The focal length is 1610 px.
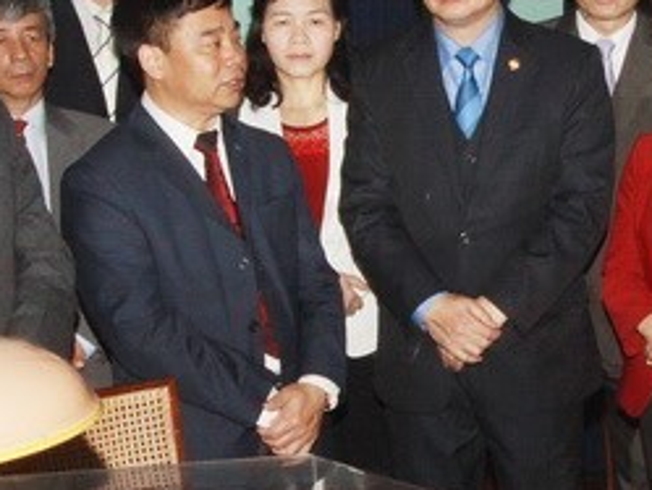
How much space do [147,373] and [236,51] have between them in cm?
66

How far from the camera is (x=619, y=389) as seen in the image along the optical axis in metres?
3.57

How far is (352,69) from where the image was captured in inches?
153

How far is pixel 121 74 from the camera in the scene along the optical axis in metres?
4.21

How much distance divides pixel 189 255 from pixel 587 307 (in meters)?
0.99

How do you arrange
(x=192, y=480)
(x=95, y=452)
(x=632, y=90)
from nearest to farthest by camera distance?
(x=192, y=480) < (x=95, y=452) < (x=632, y=90)

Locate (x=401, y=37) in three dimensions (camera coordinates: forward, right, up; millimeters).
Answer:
(3610, 171, 465)

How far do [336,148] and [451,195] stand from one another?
0.42 metres

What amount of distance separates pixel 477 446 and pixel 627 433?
1.58 feet

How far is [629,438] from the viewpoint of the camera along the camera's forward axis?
3.85 metres

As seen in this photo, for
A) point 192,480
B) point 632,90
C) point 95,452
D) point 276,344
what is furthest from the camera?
point 632,90

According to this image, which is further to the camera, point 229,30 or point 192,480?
point 229,30

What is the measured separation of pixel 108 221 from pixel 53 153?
26.4 inches

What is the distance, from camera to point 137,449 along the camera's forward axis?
112 inches

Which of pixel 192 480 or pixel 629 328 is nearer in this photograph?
pixel 192 480

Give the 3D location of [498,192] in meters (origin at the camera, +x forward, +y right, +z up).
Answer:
(3.46, 0.37, 0.11)

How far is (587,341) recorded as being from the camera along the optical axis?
11.8 feet

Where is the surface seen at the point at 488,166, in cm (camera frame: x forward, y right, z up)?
(347, 35, 17)

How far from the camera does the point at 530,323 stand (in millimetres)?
3433

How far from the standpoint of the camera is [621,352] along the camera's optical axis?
3.66 meters

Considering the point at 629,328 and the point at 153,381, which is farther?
the point at 629,328

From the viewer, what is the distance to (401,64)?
3.56m

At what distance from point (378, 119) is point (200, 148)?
0.49m
